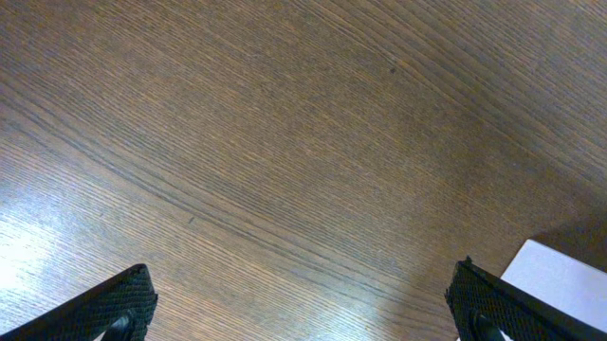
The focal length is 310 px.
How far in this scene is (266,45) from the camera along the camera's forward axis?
8.17 inches

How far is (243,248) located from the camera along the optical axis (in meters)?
0.23

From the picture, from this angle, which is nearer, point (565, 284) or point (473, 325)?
point (473, 325)

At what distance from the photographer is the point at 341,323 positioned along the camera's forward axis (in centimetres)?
24.2

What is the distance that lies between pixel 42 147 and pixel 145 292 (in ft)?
0.59

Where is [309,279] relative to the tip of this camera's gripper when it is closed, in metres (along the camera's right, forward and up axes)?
(0.005, 0.140, -0.049)

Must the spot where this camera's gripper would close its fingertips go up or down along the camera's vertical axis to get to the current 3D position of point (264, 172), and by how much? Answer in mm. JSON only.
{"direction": "up", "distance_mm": 33}

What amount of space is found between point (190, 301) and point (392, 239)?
0.16 meters

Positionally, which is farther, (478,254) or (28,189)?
(478,254)

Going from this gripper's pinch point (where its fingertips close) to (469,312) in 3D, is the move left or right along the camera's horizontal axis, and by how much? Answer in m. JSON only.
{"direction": "right", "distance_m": 0.047}

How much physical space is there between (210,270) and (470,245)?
20.2cm

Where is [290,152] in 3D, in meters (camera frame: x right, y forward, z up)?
(-0.010, 0.219, 0.014)

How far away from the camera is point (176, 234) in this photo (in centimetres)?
22.1

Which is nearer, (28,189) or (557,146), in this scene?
(28,189)

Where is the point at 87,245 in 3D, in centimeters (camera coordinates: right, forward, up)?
(-15.4, 21.7, -5.3)

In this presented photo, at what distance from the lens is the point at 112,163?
0.691ft

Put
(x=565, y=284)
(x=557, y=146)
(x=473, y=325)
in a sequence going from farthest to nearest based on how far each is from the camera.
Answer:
(x=557, y=146)
(x=565, y=284)
(x=473, y=325)

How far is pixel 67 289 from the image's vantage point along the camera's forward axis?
0.22 m

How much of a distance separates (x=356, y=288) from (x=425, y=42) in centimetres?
18.9

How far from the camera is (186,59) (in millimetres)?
205

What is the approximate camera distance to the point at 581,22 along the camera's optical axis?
0.22 meters

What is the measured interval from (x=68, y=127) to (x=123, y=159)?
41mm

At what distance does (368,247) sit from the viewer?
0.23 metres

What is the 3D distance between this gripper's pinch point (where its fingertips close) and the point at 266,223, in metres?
0.13

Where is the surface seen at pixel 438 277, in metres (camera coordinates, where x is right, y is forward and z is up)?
(0.107, 0.243, -0.084)

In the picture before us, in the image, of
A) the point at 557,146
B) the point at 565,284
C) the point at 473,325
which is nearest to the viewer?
the point at 473,325

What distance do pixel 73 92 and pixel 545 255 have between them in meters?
0.35
